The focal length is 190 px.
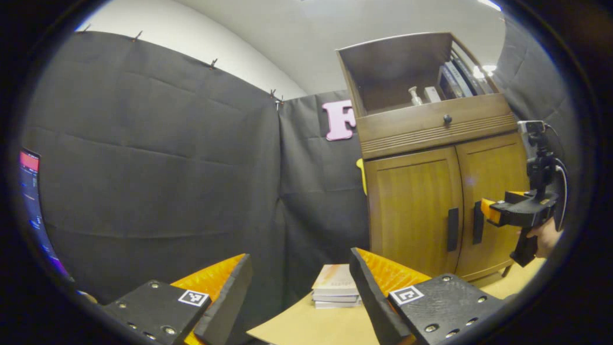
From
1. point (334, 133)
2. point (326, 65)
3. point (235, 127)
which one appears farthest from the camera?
point (326, 65)

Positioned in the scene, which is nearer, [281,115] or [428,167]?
[428,167]

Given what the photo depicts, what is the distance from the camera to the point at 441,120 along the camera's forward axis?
18.03 inches

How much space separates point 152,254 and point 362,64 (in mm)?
1368

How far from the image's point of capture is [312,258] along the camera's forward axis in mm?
1178

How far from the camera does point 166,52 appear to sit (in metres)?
0.562

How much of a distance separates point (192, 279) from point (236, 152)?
3.176 feet

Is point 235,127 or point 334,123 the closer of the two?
point 235,127

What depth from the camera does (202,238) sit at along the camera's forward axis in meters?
0.675

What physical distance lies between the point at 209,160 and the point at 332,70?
2509mm

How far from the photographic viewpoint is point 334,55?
211.5 centimetres

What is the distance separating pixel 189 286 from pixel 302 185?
3.819 ft

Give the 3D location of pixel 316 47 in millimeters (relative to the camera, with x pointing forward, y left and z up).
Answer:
(1968, -158, 1868)

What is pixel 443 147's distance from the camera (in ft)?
1.512

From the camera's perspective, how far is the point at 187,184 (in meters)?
0.676

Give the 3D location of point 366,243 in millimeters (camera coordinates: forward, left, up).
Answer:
(1077, -387, -521)

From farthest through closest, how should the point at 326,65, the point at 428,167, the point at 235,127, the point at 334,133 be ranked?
1. the point at 326,65
2. the point at 334,133
3. the point at 235,127
4. the point at 428,167

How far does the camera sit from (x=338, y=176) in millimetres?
1194

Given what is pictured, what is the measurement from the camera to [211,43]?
123.1 centimetres

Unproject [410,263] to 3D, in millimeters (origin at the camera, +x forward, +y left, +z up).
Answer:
(471, -336, -339)

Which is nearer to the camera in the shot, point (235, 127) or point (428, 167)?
point (428, 167)

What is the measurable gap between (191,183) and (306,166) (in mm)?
768

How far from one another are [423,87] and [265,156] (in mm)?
1093
